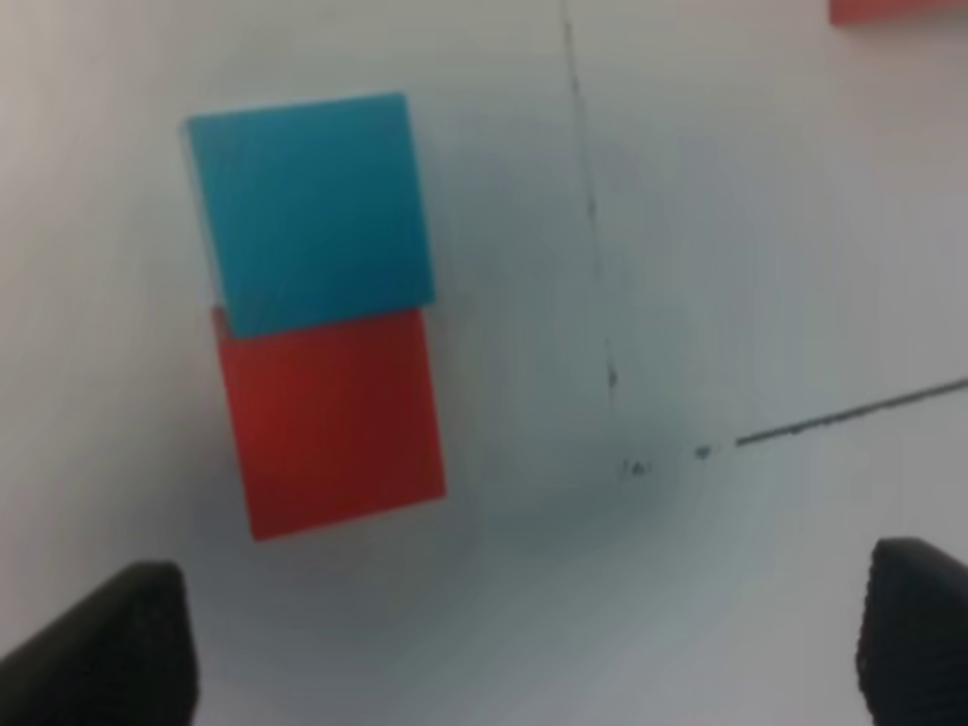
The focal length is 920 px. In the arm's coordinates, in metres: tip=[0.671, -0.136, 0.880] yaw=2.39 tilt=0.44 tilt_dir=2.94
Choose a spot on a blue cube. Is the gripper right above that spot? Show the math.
Blue cube: at (310, 188)
Where the gripper would land: (313, 418)
Error right in the image ≈ -0.005 m
Error up in the image ≈ 0.053 m
Image right, in the arm's axes = (cos(yaw), sin(yaw)) = (cos(2.39), sin(2.39)) = (-0.731, 0.683)
Image up, in the arm's axes = (-sin(yaw), cos(yaw)) = (-0.683, -0.731)
Move = error right * image right + error up * image up = -0.005 * (-0.731, 0.683) + 0.053 * (-0.683, -0.731) = (-0.033, -0.042) m
New position = tip + move = (0.671, -0.136) + (-0.033, -0.042) = (0.638, -0.178) m
Length of the move = sqrt((-0.033)^2 + (-0.042)^2) = 0.053 m
Lined up (within 0.02 m)? 0.053 >= 0.02, so no
